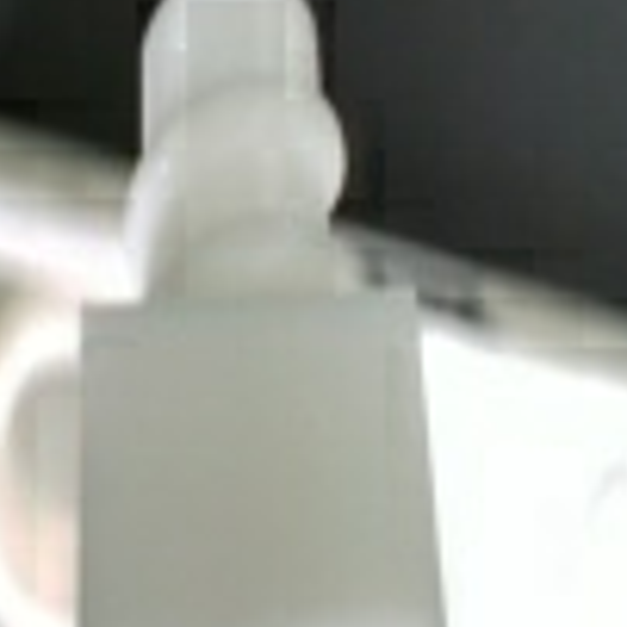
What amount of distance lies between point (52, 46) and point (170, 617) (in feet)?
0.338

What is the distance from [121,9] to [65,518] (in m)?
0.051

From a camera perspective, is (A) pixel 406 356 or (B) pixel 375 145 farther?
(B) pixel 375 145

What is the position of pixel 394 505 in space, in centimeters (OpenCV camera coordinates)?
(0.7, 0.9, 8.3)

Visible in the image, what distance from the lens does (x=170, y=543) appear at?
0.080 meters

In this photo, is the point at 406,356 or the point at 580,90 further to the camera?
the point at 580,90

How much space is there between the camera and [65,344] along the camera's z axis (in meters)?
0.160

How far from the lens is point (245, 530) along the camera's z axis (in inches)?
3.19

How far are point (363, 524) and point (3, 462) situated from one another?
9.3cm

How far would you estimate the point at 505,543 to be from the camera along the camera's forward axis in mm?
194

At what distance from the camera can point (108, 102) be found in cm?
17.1

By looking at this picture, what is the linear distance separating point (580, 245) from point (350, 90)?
0.156ft

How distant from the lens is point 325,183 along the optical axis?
3.81 inches

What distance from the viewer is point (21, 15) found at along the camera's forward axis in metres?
0.165

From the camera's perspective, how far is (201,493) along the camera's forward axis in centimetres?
8.1

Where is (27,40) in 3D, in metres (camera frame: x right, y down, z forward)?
(-0.049, -0.027, 0.166)

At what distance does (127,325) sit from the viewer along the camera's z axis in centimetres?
8.5

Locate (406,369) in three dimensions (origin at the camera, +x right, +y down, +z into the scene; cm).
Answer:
(0.8, 0.3, 8.6)

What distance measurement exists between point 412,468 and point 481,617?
11.7 cm

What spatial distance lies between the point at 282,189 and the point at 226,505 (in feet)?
0.066
